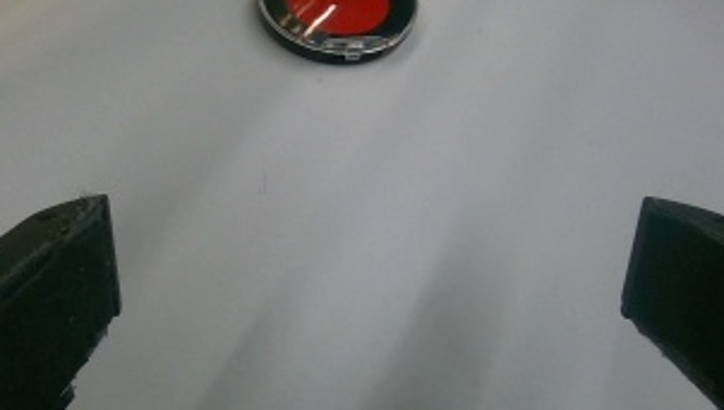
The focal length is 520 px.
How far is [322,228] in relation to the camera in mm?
157

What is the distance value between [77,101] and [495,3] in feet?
0.568

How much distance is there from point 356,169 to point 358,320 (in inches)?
1.99

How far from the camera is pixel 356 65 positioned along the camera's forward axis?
19.5 cm

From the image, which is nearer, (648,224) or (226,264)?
(648,224)

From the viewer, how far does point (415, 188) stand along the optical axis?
0.170 m

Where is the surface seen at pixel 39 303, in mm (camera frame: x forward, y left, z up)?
(64, 41, -13)

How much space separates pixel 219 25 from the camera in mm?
197

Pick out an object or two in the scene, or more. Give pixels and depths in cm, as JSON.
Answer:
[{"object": "round case", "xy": [336, 3], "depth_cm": 20.0}]

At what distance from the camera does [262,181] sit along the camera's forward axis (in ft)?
0.534

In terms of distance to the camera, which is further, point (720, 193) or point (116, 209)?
point (720, 193)

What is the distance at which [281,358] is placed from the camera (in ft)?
0.446

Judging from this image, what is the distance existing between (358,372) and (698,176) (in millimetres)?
140

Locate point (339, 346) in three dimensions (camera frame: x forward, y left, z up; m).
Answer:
(0.140, 0.006, -0.037)

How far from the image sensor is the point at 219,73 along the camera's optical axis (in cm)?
18.4

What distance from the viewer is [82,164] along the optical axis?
15.6cm

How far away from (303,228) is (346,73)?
0.068 metres

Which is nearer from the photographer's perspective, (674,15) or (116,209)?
(116,209)
